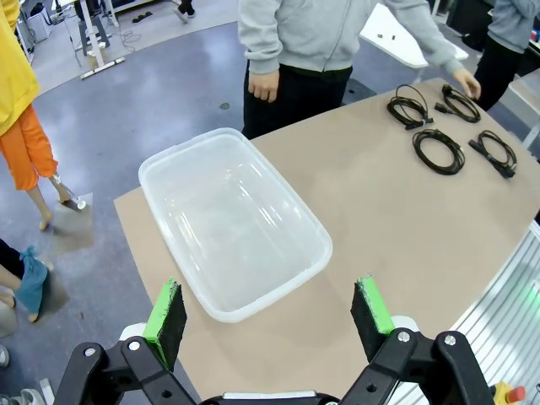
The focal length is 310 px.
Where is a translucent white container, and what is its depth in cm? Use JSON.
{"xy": [246, 242], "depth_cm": 56.3}
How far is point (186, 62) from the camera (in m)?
2.554
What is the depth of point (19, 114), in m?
1.022
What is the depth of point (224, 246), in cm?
55.7
